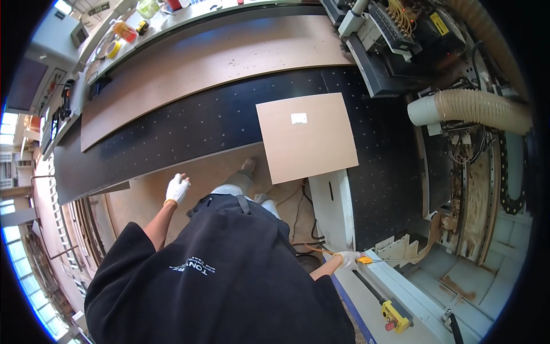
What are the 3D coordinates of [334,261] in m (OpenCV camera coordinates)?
(0.244, 0.331, 0.559)

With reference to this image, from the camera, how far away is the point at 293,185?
153.0cm

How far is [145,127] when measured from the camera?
66.9cm

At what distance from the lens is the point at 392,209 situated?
0.69 m

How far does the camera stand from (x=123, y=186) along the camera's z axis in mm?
1236

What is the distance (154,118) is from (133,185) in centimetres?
120.2

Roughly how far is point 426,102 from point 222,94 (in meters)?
0.80

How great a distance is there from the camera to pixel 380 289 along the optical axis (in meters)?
0.46

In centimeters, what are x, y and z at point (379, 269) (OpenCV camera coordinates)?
(45.1, 39.7, 52.9)

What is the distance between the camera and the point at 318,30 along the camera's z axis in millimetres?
627

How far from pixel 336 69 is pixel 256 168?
1.00 meters

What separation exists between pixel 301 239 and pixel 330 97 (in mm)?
1243

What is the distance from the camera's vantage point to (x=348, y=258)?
0.61 metres

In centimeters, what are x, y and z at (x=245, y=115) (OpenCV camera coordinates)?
(-9.0, -22.5, 67.4)

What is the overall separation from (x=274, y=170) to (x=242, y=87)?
36.9 cm

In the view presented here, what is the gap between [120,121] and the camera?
64.6 centimetres

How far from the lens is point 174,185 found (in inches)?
23.39

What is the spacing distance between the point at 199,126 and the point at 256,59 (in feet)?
1.25
